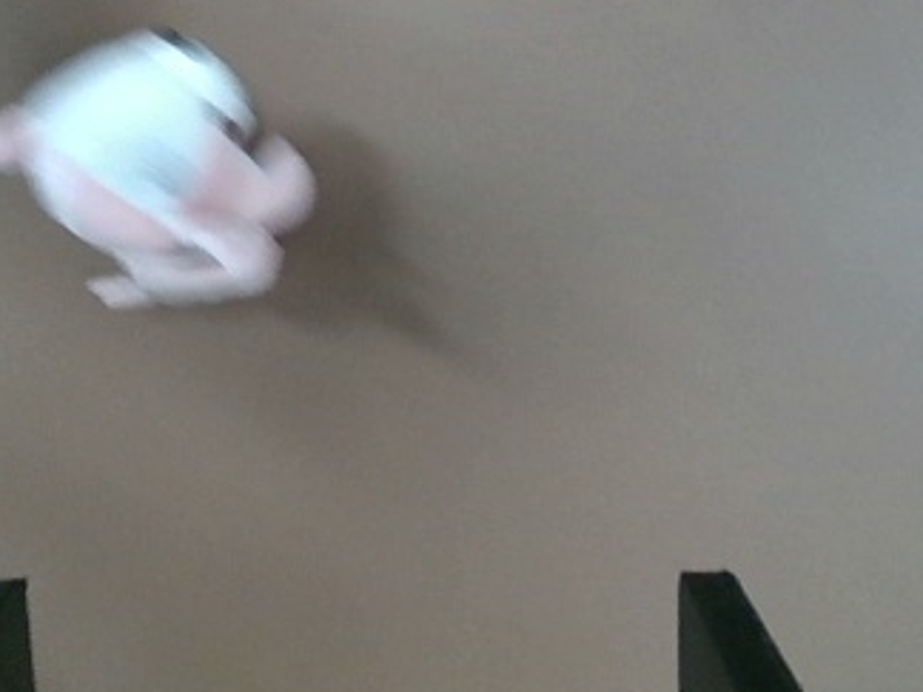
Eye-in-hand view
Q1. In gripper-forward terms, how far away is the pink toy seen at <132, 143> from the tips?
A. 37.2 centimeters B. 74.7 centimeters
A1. A

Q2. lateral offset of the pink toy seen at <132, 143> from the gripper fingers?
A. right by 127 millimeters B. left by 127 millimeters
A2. B

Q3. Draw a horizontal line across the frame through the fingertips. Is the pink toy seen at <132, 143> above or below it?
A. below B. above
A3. B

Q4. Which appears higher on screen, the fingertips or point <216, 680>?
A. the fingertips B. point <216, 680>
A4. A

